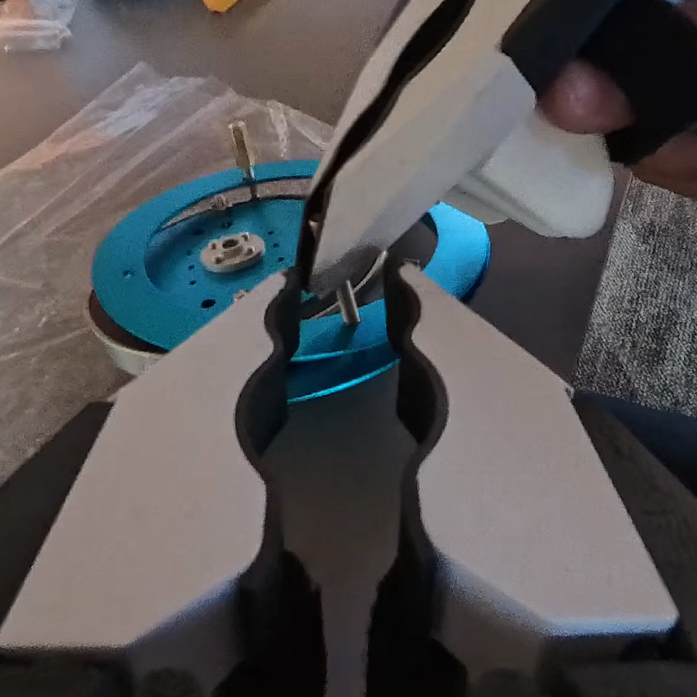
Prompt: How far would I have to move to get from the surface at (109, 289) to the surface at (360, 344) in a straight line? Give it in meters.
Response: 0.078 m

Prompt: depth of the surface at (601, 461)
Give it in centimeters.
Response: 8.5 cm

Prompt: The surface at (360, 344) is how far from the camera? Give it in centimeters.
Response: 16.9 cm

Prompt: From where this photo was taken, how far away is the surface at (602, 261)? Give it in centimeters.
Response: 23.1 cm

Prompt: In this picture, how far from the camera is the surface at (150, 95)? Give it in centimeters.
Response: 31.6 cm

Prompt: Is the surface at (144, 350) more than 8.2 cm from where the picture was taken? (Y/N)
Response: Y

